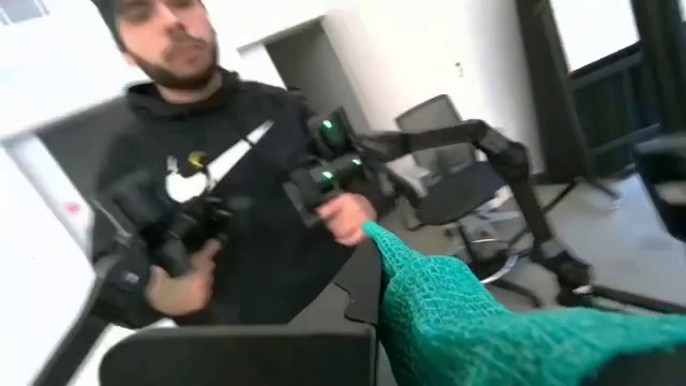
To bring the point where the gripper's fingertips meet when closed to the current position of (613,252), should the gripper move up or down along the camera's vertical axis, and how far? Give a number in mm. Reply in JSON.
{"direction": "down", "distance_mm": 305}

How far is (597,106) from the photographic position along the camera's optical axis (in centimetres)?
235.9

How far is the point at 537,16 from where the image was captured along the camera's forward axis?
95.09 inches

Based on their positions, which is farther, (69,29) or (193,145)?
(69,29)

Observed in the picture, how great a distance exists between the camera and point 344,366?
0.116 ft

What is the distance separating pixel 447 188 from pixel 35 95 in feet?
9.485

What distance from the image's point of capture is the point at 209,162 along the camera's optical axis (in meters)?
0.640

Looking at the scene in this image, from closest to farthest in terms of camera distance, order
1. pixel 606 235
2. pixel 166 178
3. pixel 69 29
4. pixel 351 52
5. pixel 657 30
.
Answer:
pixel 657 30
pixel 166 178
pixel 606 235
pixel 69 29
pixel 351 52

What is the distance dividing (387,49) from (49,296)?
3.090 metres

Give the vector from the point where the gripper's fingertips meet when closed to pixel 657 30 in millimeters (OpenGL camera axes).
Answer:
(364, 217, -308)

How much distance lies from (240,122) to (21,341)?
2.599 meters

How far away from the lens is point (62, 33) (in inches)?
95.02

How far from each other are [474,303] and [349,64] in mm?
3566

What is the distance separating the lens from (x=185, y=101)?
0.651 m

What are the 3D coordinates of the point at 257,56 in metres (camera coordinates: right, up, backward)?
(-0.853, 1.281, -3.200)

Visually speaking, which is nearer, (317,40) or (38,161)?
(38,161)

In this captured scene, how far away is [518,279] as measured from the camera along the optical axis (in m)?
2.049

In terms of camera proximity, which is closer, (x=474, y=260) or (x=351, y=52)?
(x=474, y=260)

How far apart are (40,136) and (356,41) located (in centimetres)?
261.0

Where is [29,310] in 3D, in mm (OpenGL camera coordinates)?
(-2070, -750, -2213)

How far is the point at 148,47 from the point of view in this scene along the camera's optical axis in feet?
1.931

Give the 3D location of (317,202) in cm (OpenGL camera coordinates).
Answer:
(-4.4, -1.1, -48.5)

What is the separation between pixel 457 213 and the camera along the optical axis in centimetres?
184.7

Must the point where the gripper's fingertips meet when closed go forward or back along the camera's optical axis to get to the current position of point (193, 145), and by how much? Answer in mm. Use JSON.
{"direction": "forward", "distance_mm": 532}

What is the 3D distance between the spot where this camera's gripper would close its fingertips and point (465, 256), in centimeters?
238.7

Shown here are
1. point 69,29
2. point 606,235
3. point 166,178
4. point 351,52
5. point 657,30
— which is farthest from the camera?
point 351,52

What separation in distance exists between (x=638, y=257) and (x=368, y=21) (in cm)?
253.2
